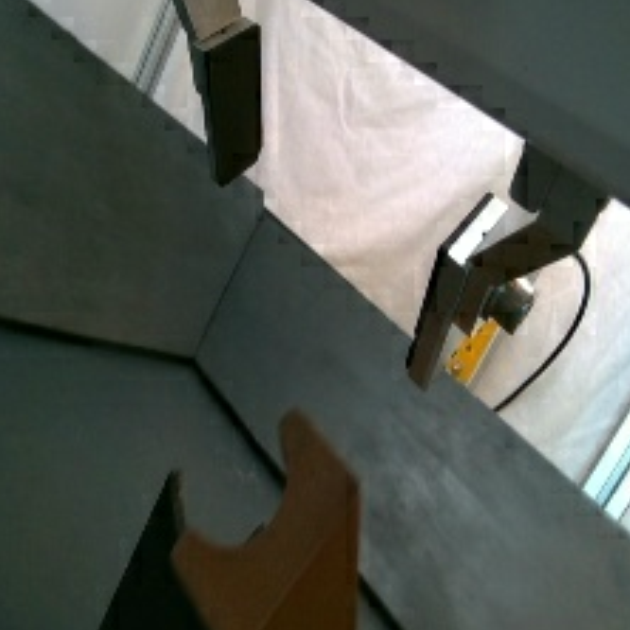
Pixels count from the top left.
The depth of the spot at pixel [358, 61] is 28.4 in.
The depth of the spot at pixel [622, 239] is 20.7 in.
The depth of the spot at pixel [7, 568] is 7.4 in.
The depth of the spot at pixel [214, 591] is 4.3 in.
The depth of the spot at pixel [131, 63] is 36.8 in.
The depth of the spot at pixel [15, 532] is 8.0 in.
